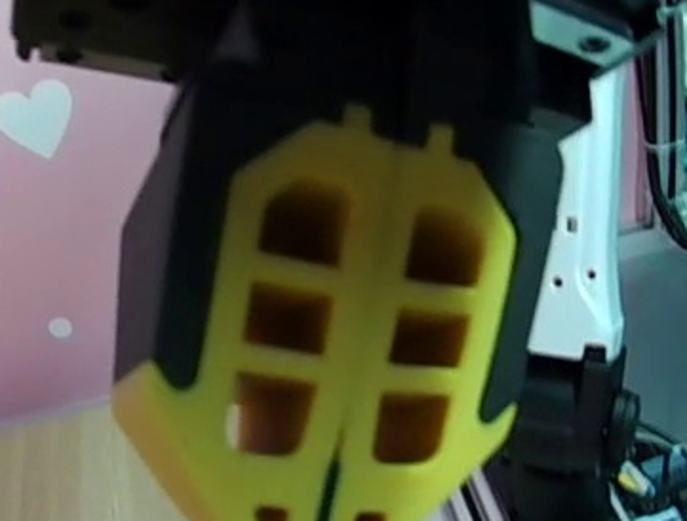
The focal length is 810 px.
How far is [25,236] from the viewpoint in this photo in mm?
669

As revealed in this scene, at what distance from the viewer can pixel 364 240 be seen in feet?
0.322

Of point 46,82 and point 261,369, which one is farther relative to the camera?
point 46,82

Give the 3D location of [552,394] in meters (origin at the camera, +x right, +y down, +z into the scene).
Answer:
(0.112, 0.069, 0.410)

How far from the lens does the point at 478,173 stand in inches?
4.06

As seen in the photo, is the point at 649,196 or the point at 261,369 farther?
the point at 649,196

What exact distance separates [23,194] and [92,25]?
0.592m

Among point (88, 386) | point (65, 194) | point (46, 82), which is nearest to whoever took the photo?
point (46, 82)

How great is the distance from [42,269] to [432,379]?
2.124ft

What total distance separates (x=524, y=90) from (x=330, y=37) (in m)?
0.028

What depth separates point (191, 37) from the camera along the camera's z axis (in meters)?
0.113

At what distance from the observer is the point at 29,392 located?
0.742 m

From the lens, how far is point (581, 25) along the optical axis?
0.121 meters

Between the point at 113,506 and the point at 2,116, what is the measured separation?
0.331 m

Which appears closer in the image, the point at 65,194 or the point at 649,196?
the point at 65,194

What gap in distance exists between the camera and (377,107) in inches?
3.90

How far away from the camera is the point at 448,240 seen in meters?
0.106

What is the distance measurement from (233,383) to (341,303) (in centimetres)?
1.6

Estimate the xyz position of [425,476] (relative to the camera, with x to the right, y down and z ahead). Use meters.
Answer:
(0.011, 0.029, 0.105)

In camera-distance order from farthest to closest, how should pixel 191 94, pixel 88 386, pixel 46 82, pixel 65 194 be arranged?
pixel 88 386
pixel 65 194
pixel 46 82
pixel 191 94

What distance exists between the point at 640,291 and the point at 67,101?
0.518 m

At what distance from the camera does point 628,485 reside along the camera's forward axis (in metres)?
0.490

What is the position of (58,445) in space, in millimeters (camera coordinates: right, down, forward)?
(-237, 155, 631)
